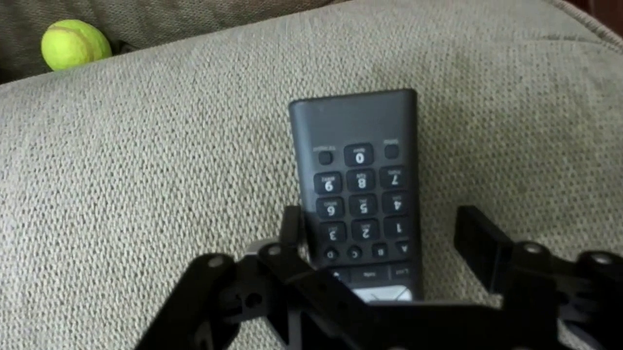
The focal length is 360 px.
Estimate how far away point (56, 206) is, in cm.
17.4
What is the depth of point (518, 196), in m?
0.159
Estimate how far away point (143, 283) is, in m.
0.166
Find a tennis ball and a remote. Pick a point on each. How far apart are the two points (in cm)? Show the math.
Tennis ball: at (74, 44), depth ≈ 35.3 cm
Remote: at (353, 129), depth ≈ 13.2 cm
Difference across the image ≈ 27.6 cm
Depth difference = 35.3 - 13.2 = 22.1 cm
Straight-line distance = √(difference across the image² + depth difference²) = √(27.6² + 22.1²) = 35.4 cm
